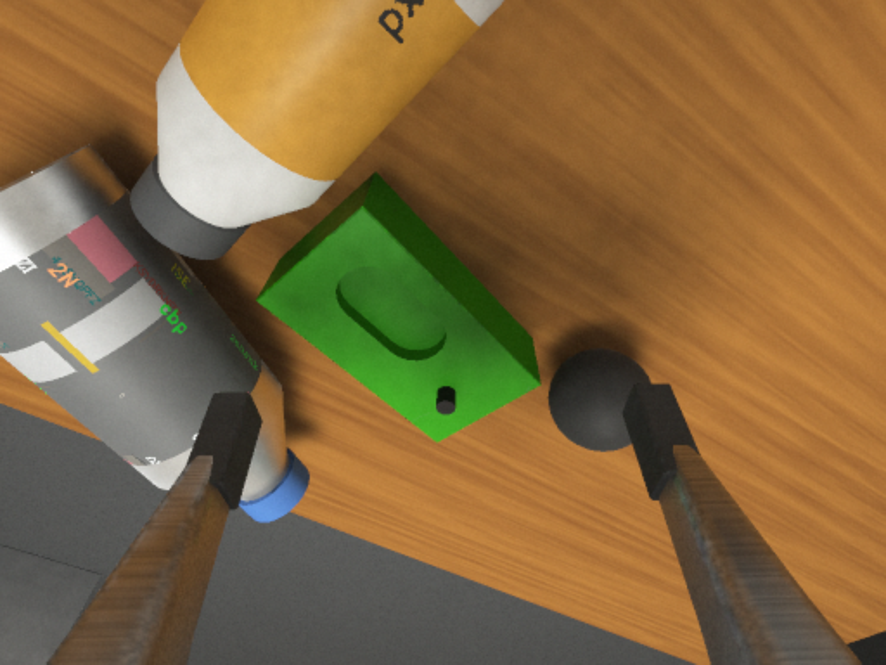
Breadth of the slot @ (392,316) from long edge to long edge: 22 millimeters
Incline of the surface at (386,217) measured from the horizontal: 89°
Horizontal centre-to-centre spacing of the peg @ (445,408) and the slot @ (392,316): 38 millimeters
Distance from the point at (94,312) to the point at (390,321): 86 millimeters
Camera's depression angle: 53°
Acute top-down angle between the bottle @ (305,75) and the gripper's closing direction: 43°
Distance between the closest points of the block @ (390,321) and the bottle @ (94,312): 19 millimeters
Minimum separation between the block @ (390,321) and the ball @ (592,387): 9 millimeters
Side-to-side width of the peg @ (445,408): 7 millimeters
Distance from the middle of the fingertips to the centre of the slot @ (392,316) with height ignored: 18 millimeters
